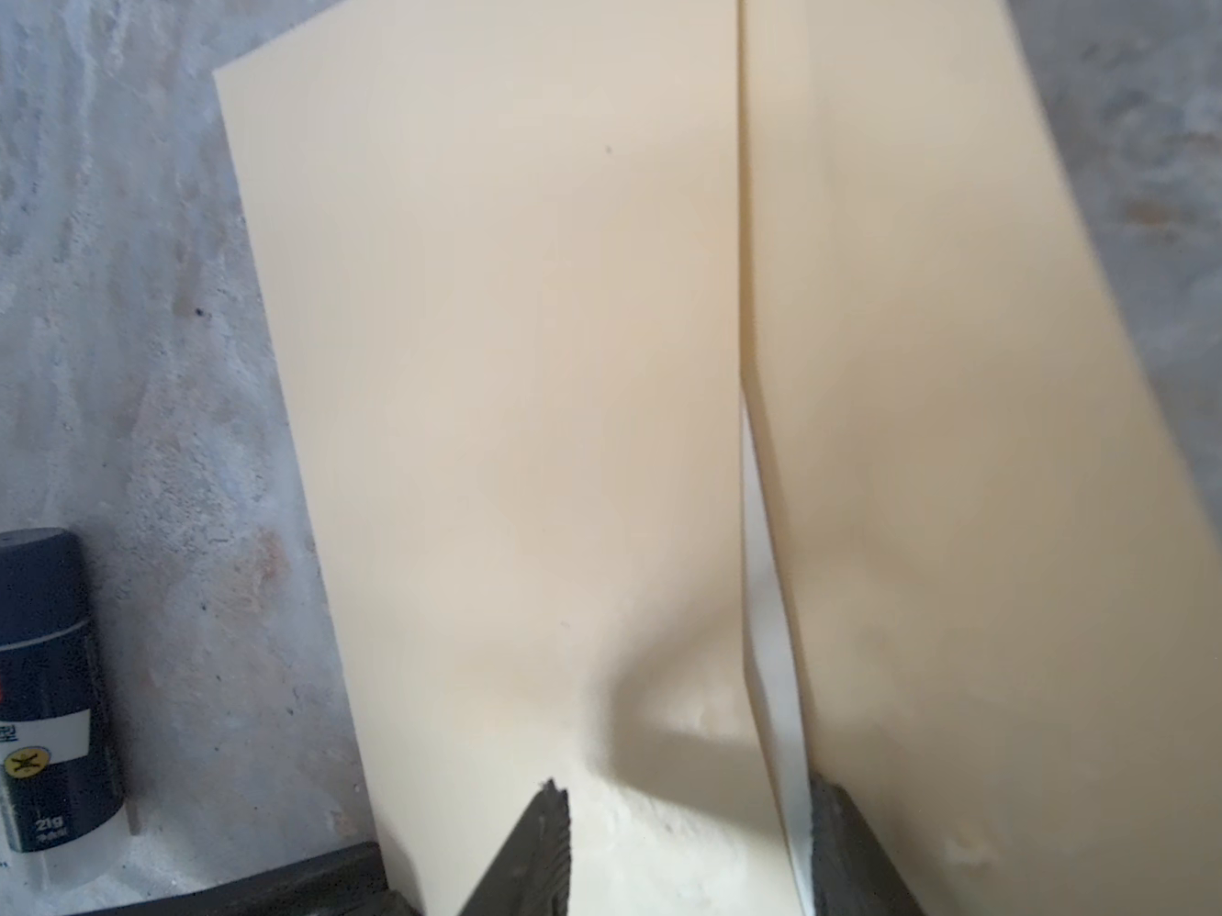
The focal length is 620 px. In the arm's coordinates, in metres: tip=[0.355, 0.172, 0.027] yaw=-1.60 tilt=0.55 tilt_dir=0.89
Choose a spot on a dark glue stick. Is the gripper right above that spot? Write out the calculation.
Dark glue stick: at (28, 688)
Going straight down, the gripper lands at: (705, 789)
Gap right in the image: about -0.194 m
Gap up in the image: about -0.015 m (measured parallel to the ground, though from here the point appears above the landing spot)
Image right, in the arm's axes = (cos(yaw), sin(yaw)) = (cos(-1.60), sin(-1.60)) = (-0.029, -1.000)
Image up, in the arm's axes = (-sin(yaw), cos(yaw)) = (1.000, -0.029)
Move = gap right * image right + gap up * image up = -0.194 * (-0.029, -1.000) + (-0.015) * (1.000, -0.029) = (-0.009, 0.194) m
Goal = tip + move = (0.355, 0.172) + (-0.009, 0.194) = (0.346, 0.366) m
Length of the move = sqrt((-0.009)^2 + 0.194^2) = 0.194 m
Lined up (within 0.02 m)? 0.194 >= 0.02, so no
